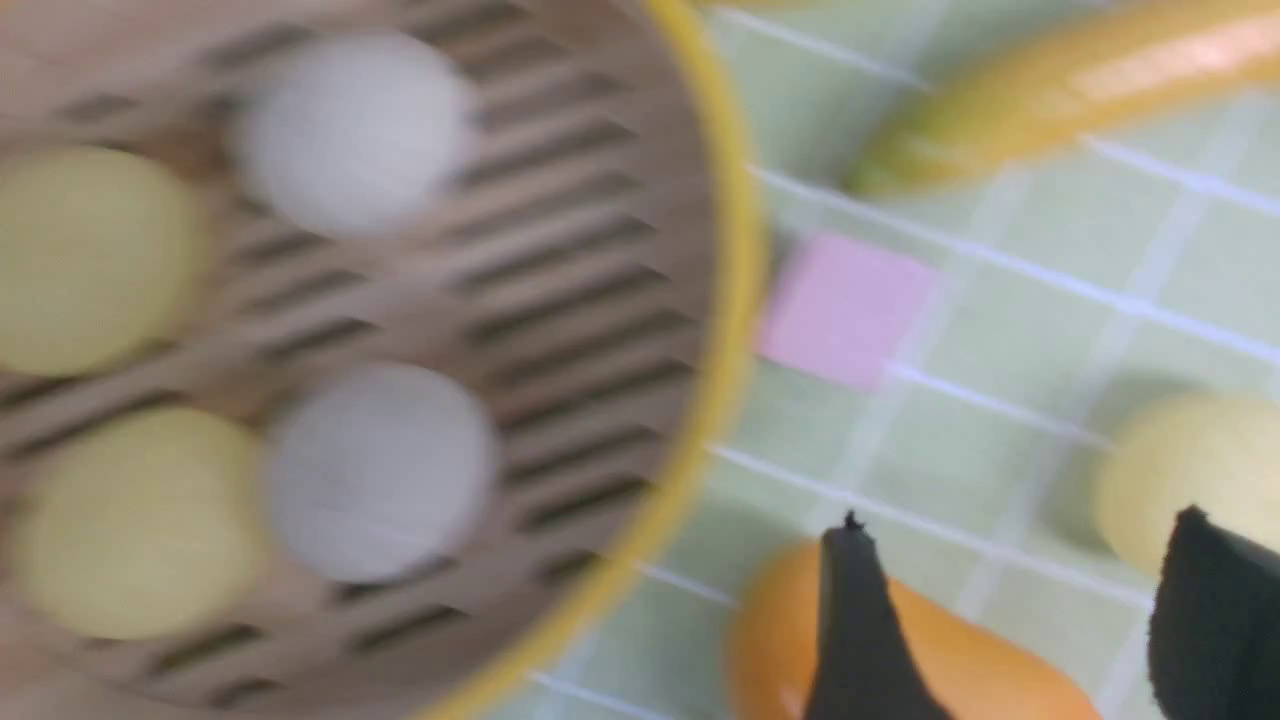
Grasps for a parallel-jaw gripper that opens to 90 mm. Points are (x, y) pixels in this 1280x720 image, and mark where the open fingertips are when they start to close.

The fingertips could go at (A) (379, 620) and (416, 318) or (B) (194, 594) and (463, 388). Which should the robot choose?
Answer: A

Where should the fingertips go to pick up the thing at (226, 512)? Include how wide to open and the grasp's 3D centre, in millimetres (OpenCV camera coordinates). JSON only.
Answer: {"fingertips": [[243, 354], [306, 625]], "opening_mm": 68, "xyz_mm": [-94, 28, 224]}

